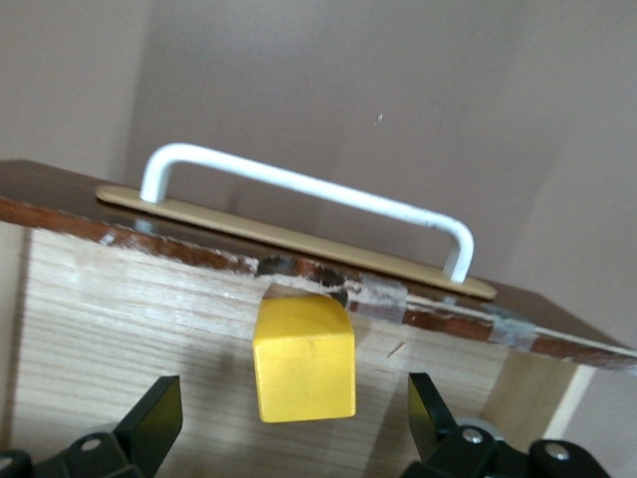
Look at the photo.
Query: Does the point at (x=268, y=286) appear closer to the camera than the handle at (x=309, y=191) in this picture? Reply YES or NO.
Result: NO
Query: Find the distance between the drawer at (x=118, y=320) and the camera. Answer in inches.
Result: About 8.9 in
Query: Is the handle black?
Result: No, it's white.
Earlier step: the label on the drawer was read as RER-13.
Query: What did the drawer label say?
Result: RER-13
Query: Estimate how far the handle at (x=309, y=191) lies from the point at (x=571, y=146) in the physical scene. Answer in inches.
Result: About 10.8 in
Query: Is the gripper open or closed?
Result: The gripper is open, with its fingers apart.
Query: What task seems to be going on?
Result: The robot seems to be picking up or placing a yellow block in a wooden drawer.
Query: What is the distance between the camera and the yellow block at (x=305, y=360) in inches?
Result: About 7.3 in
